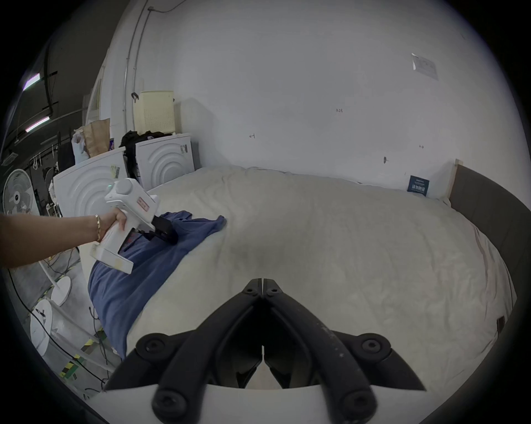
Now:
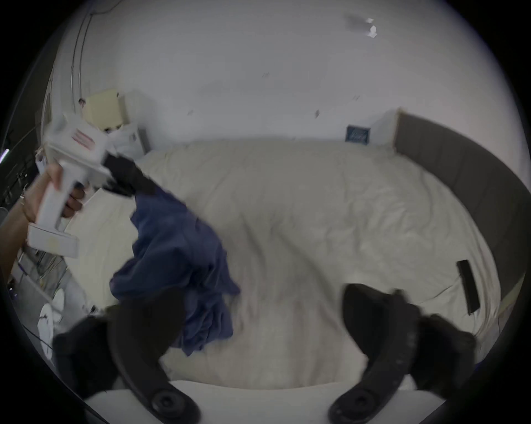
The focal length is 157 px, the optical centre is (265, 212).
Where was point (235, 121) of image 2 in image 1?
[300, 154]
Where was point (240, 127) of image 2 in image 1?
[304, 162]
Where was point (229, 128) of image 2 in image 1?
[292, 161]
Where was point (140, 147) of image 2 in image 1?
[191, 161]
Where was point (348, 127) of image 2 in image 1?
[411, 177]
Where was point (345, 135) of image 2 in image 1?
[408, 185]
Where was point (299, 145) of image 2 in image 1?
[372, 195]
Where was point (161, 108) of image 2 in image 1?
[220, 124]
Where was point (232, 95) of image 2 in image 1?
[301, 126]
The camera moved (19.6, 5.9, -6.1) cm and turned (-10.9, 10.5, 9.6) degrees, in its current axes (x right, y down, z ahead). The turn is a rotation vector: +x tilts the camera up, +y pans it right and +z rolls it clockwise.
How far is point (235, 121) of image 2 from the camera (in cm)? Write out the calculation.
Match in image 1: (300, 154)
Lens distortion: too large to triangulate
Depth ≈ 102.6 cm
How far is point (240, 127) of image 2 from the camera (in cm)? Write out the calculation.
Match in image 1: (304, 162)
Lens distortion: too large to triangulate
Depth ≈ 105.2 cm
